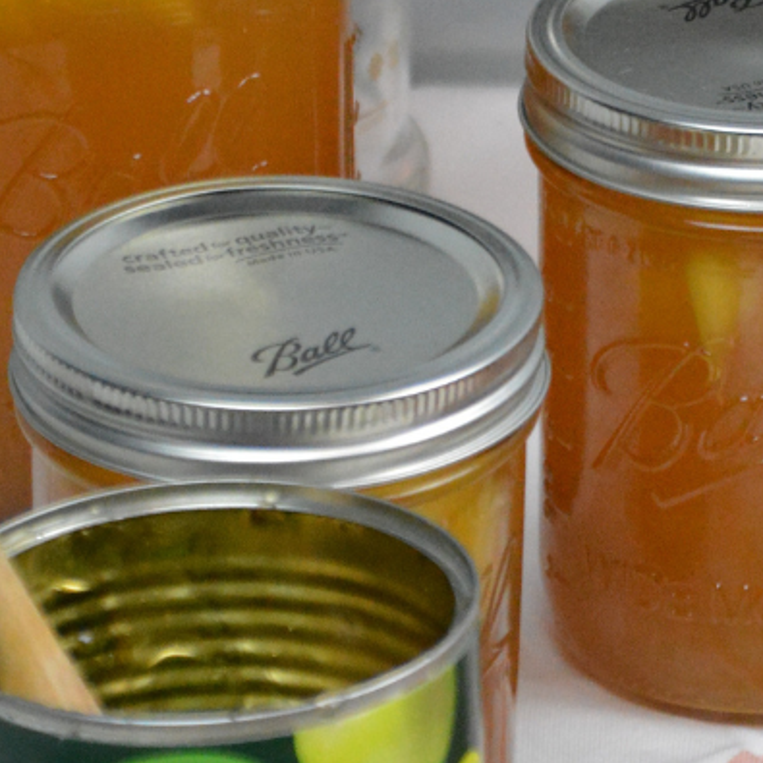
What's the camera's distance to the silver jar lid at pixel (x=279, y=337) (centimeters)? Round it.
89 centimeters.

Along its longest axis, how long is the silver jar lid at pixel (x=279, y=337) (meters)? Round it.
0.09 meters.

